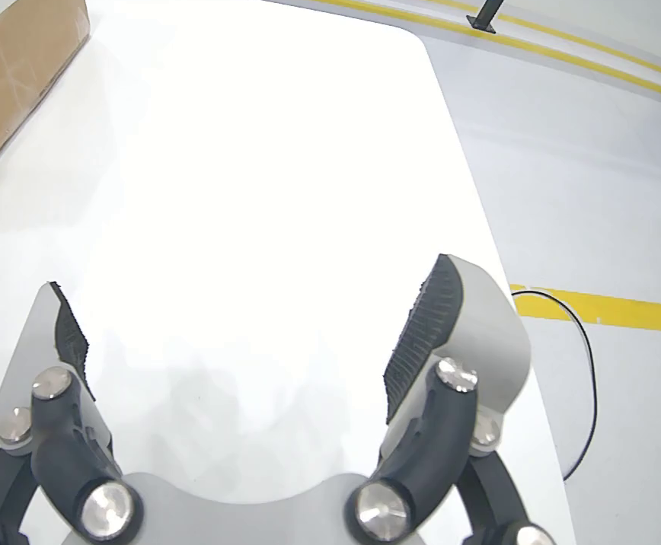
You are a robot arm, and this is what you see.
### am i right that point (531, 264) is further from camera than point (234, 321)
yes

### Is point (343, 138) nearer the camera than point (528, 489) is?
no

### Between point (499, 156) and point (343, 138), what's the distance? Give it in cm. Roughly is fine. Leave out the unit.
133

### Which lies at the greater depth: point (370, 304) or point (582, 503)?
point (582, 503)

### Is point (499, 156) in excess of 70 cm from the lens?
yes

